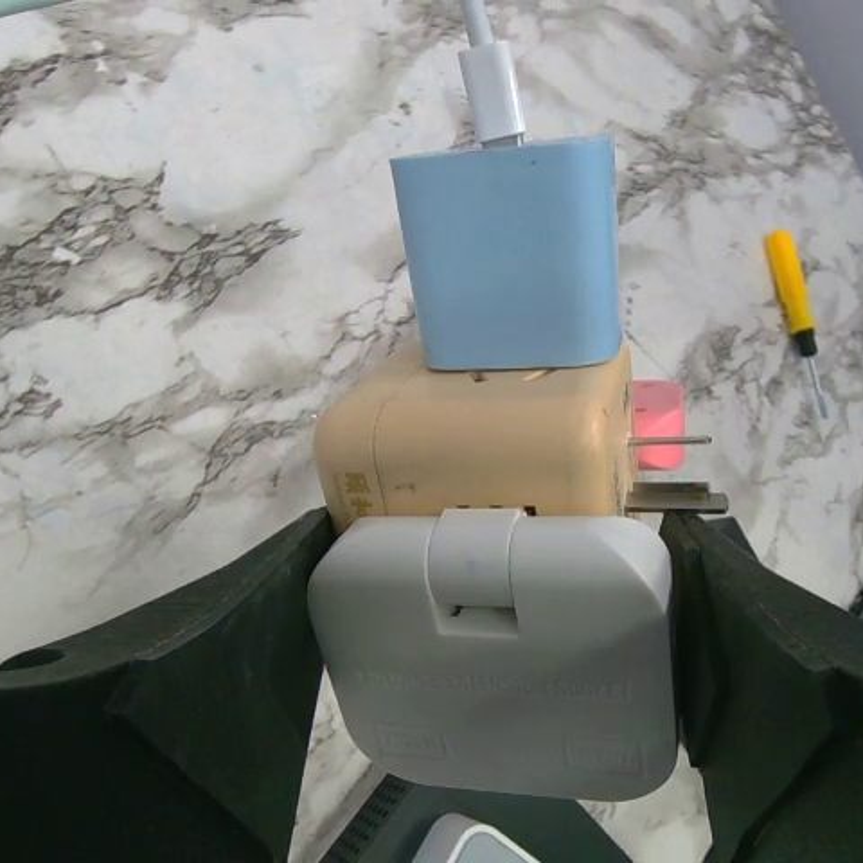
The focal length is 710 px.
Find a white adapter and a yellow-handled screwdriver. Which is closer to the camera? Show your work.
White adapter: pixel (493, 639), depth ~ 11.9 cm
Yellow-handled screwdriver: pixel (777, 243), depth ~ 53.4 cm
Compare the depths: 11.9 < 53.4
Closer: white adapter
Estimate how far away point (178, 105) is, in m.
0.30
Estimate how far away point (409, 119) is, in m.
0.37
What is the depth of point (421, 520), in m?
0.12
